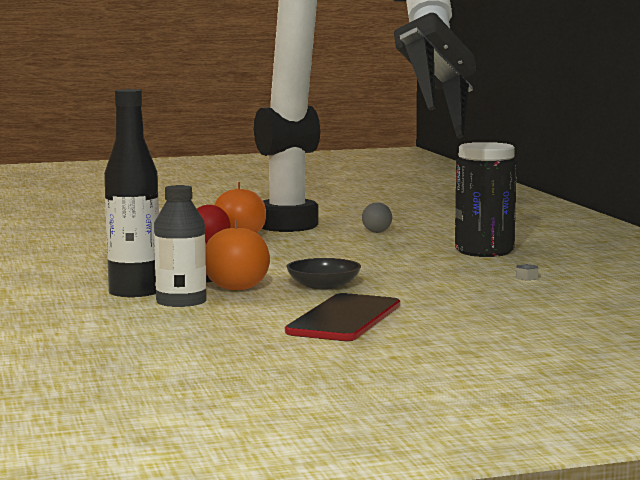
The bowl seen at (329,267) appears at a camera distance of 1.58 meters.
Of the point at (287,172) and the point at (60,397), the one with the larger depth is the point at (287,172).
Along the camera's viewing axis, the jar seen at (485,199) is 1.68 meters out.
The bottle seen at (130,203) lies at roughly 1.48 meters from the camera.
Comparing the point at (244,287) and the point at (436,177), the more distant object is the point at (436,177).
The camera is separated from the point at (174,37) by 4.28 meters.
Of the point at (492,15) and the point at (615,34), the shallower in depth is the point at (615,34).
